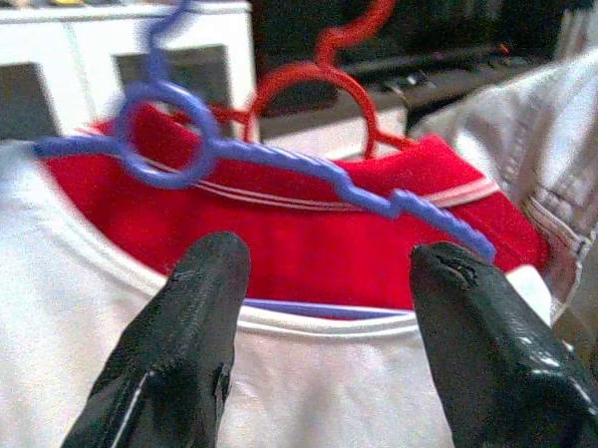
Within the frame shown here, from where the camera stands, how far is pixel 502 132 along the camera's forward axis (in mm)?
260

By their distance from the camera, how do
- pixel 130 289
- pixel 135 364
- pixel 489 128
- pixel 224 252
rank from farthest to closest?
pixel 489 128 > pixel 130 289 > pixel 224 252 > pixel 135 364

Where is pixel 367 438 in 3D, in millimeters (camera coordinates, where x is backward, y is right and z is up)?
(-185, 32, -99)

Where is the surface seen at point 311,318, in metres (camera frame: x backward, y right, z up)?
(-0.180, 0.006, -0.042)

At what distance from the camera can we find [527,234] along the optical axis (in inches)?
9.06

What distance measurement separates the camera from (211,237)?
0.092 metres

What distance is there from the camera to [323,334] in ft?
0.593

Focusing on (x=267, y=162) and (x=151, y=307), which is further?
(x=267, y=162)

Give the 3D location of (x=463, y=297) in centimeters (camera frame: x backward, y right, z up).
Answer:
(-7.2, 2.9, -1.3)

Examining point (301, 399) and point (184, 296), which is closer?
point (184, 296)

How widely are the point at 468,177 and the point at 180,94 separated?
14.9 cm

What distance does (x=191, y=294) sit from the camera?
7.0 cm

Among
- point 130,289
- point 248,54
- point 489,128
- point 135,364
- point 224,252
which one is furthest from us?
point 248,54

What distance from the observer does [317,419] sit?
187 millimetres

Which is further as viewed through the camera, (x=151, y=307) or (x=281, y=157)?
(x=281, y=157)

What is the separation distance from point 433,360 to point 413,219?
0.121 m

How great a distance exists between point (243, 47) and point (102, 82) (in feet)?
0.960

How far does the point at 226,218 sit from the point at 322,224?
4.8cm

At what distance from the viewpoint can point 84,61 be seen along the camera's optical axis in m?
0.669

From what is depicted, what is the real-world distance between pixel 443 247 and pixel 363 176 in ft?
0.354

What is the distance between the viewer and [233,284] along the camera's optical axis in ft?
0.277

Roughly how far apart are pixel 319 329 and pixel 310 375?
23 mm

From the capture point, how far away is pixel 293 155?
0.179 meters
